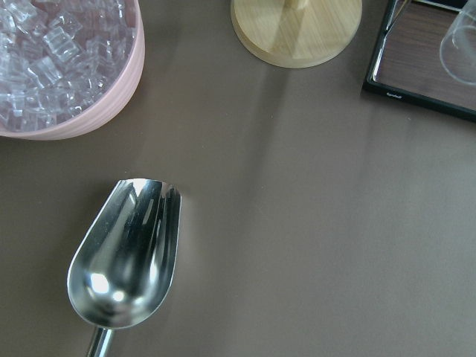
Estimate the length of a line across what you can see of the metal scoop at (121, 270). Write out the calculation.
Physical span ≈ 14.7 cm
Edges: (95, 325), (165, 184)
Span in the image = √((165 − 95)² + (325 − 184)²) = 157 px
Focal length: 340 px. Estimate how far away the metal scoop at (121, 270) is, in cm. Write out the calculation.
Depth = focal length × physical span / span in the image = 340 × 14.7 / 157 = 31.8 cm
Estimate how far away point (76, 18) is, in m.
0.36
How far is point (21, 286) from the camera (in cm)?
36.0
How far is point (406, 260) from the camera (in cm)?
34.7
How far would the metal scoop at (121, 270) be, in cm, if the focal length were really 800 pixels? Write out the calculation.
Depth = focal length × physical span / span in the image = 800 × 14.7 / 157 = 74.9 cm
